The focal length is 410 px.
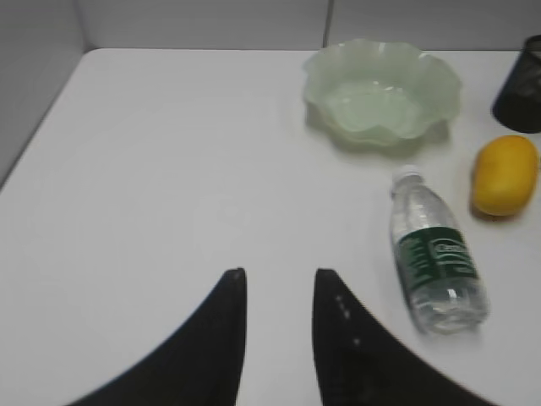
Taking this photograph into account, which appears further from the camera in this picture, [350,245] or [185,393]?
[350,245]

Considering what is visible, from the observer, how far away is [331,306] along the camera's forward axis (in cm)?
9.4

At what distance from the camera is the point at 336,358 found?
0.282 feet

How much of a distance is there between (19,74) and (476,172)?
54.8 cm

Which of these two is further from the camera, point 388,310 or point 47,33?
point 47,33

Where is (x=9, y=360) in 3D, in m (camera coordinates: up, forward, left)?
(-0.142, 0.343, 0.214)

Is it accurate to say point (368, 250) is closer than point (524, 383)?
No

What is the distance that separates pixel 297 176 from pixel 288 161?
2.6 cm

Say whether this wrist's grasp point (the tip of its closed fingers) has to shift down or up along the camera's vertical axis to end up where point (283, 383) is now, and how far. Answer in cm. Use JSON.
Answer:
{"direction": "down", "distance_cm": 12.1}

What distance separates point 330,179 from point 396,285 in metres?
0.148

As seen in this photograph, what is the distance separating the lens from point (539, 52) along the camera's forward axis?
1.751ft

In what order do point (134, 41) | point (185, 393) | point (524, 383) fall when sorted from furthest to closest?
point (134, 41) > point (524, 383) > point (185, 393)

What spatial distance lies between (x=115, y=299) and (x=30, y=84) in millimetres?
315

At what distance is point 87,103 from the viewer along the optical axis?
0.585 metres

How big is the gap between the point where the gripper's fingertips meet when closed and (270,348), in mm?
255

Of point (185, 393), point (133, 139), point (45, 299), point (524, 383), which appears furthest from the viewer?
point (133, 139)

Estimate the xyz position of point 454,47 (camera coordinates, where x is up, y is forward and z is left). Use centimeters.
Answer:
(23.6, 70.7, -31.0)

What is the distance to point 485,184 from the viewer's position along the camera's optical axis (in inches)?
17.49

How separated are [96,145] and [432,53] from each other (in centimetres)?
54.8

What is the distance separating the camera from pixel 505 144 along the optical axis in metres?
0.465

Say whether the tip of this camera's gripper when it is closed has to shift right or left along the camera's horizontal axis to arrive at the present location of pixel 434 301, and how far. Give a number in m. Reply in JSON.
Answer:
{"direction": "right", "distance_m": 0.132}

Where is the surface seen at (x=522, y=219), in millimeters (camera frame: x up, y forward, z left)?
(-34, 456, -274)

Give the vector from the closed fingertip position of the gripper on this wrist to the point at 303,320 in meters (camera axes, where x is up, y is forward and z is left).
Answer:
(-0.082, 0.251, -0.026)

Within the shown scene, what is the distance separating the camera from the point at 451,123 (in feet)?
1.868

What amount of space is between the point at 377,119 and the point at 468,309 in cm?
29.9

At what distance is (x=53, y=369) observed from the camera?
33.9cm

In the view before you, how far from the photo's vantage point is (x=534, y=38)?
1.778ft
